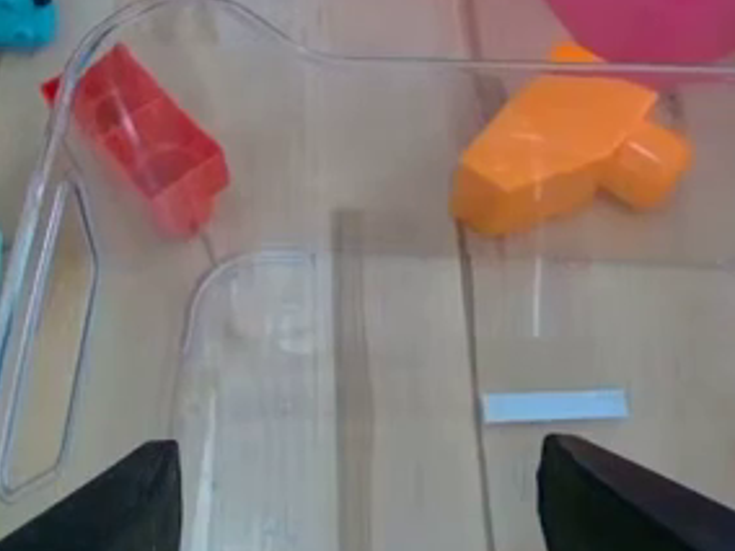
Between the orange brick at column 562, row 153 and the spot at column 322, row 425, the distance is 4.6 inches.
Measured point to point, the spot at column 415, row 239 and the spot at column 14, row 402 are 5.8 inches apart.
From where the picture was taken, the spot at column 159, row 404 is about 10.5 inches away.
